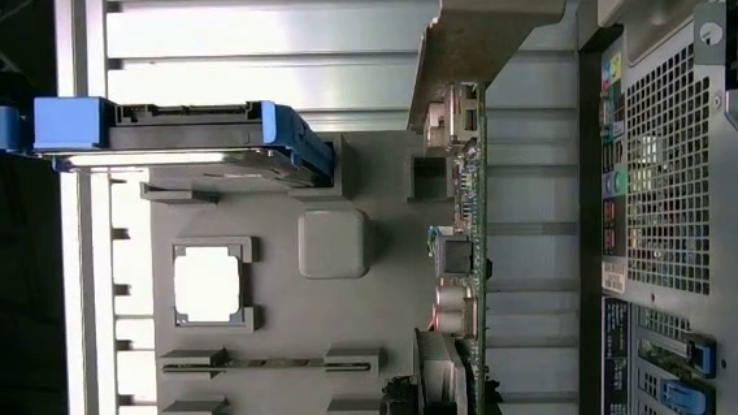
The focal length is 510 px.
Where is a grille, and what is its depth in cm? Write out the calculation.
Location: (667, 122)
Opposite edges: (667, 60), (667, 286)
Span in the image = 286 - 60 = 226 px
Physical span ≈ 11.1 cm
Distance from the camera = focal length × physical span / span in the image = 510 × 11.1 / 226 = 25.0 cm
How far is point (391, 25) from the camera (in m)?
0.354
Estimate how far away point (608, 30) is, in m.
0.301
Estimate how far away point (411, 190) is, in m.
0.312
